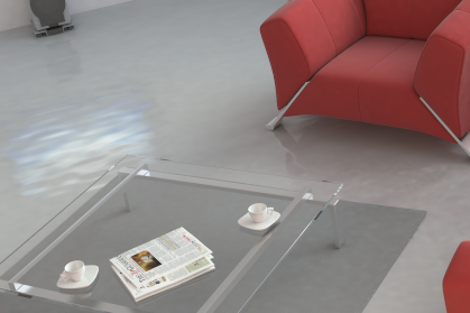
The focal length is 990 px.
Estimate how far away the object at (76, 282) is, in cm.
396.2
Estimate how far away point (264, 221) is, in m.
4.12
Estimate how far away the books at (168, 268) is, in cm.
398.6
